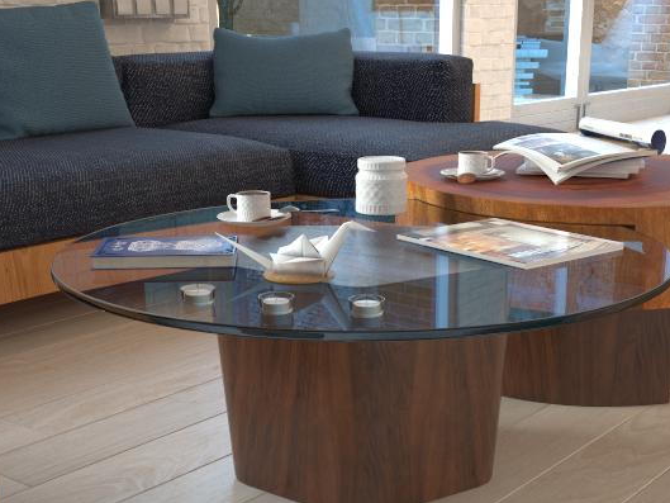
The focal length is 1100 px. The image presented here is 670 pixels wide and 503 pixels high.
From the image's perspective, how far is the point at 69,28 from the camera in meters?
3.71

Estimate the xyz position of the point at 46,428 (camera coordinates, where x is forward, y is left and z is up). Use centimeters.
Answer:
(226, 59, -36)

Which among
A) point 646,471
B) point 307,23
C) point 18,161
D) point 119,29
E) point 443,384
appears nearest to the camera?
point 443,384

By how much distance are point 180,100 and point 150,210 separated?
3.89ft

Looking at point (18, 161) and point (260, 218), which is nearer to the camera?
point (260, 218)

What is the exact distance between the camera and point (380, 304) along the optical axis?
4.99ft

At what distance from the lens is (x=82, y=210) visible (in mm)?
2969

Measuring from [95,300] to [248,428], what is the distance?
1.39 ft

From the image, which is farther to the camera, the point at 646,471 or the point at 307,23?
the point at 307,23

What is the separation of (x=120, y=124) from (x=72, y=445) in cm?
185

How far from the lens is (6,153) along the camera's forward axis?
3161mm

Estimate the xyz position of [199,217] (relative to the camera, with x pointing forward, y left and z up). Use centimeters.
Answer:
(229, 27, 6)

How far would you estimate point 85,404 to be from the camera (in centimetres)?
241

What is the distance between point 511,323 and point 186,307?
460mm

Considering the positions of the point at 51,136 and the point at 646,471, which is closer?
the point at 646,471

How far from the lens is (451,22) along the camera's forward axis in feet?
21.2

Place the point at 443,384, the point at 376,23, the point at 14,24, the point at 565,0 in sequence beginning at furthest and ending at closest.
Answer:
the point at 565,0
the point at 376,23
the point at 14,24
the point at 443,384

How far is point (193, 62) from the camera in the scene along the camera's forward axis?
170 inches

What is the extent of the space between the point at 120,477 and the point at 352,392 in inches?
20.9

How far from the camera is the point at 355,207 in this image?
2.39 meters

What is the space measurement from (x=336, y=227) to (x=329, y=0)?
12.3 ft

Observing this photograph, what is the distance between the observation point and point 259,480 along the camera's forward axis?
1940mm

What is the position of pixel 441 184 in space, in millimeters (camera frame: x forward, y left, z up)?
(2467, -234, 143)
